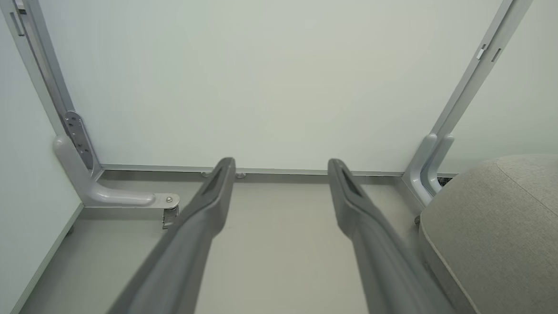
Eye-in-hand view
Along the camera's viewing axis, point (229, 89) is 0.517 metres out.
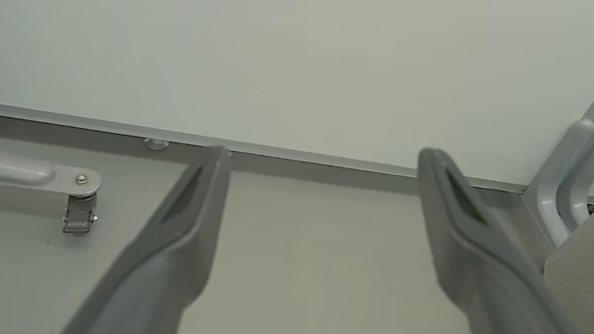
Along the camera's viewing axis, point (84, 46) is 0.587 metres out.
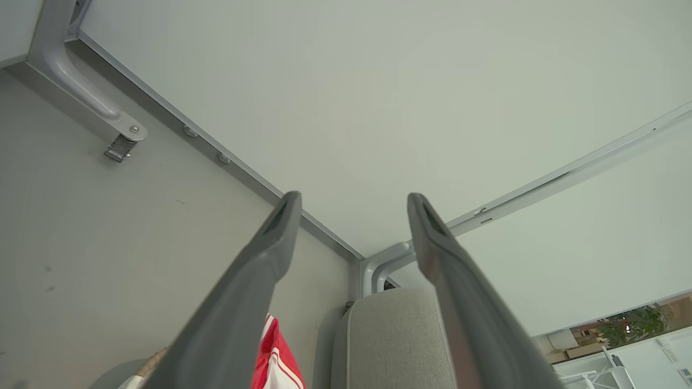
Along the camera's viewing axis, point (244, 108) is 0.563 metres out.
